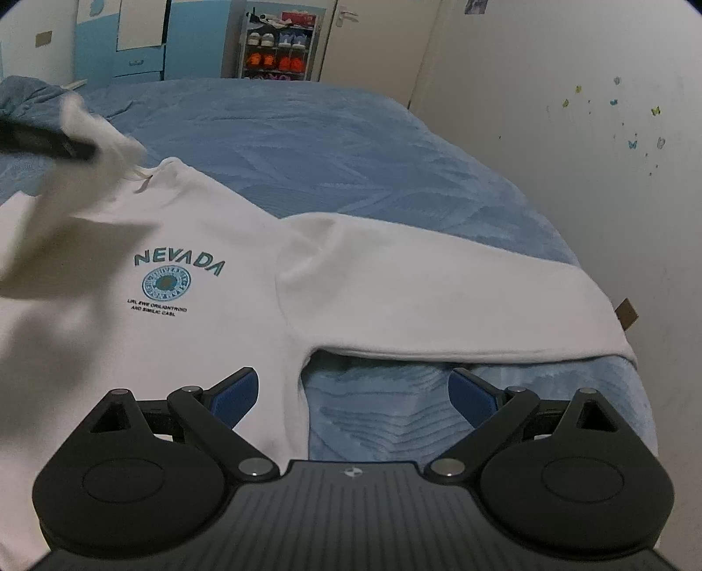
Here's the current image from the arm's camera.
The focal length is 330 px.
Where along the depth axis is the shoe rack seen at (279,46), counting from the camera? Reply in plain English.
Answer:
It's about 175.7 cm away.
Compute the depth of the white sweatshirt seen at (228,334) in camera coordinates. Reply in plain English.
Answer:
I'd estimate 23.8 cm.
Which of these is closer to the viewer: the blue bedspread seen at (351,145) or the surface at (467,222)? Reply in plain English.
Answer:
Looks like the surface at (467,222).
